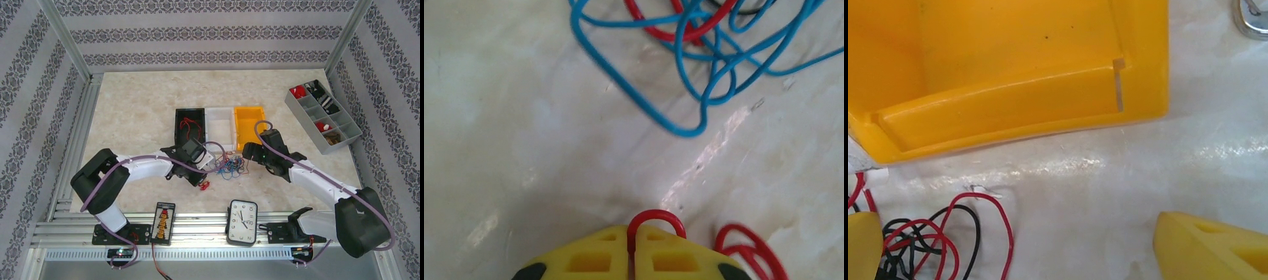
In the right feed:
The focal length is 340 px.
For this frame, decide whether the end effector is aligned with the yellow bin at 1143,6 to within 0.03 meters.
no
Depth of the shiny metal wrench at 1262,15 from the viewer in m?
0.128 meters
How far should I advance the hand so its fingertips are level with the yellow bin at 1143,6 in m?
0.021 meters
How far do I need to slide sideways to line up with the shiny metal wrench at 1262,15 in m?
0.095 meters right
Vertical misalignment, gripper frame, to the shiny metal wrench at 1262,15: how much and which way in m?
0.047 meters up
